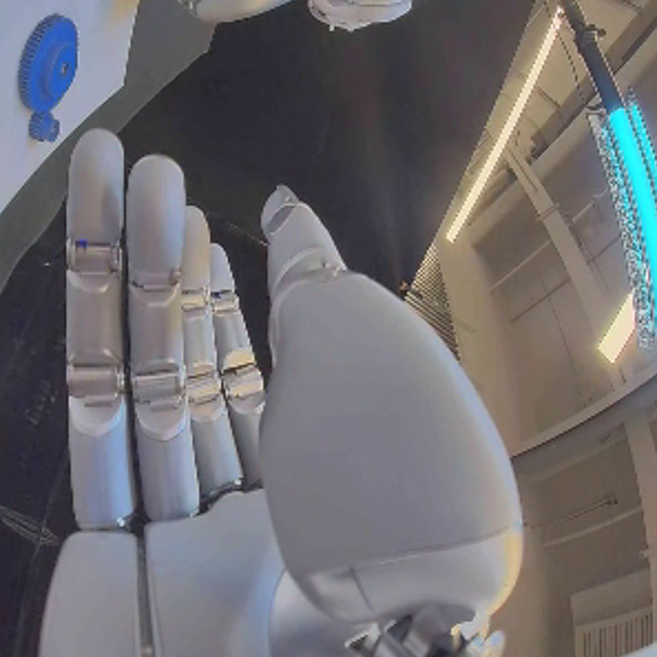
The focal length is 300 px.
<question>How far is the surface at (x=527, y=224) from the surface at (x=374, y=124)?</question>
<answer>7.9 ft</answer>
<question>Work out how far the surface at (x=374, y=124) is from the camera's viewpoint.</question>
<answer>3.5 ft</answer>
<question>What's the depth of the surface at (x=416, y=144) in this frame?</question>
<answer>3.7 ft</answer>
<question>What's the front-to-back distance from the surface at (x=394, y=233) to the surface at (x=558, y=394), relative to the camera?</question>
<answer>2.7 ft</answer>
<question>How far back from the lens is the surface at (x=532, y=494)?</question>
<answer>5.8 ft</answer>
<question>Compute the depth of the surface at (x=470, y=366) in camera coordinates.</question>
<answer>6.4 ft</answer>
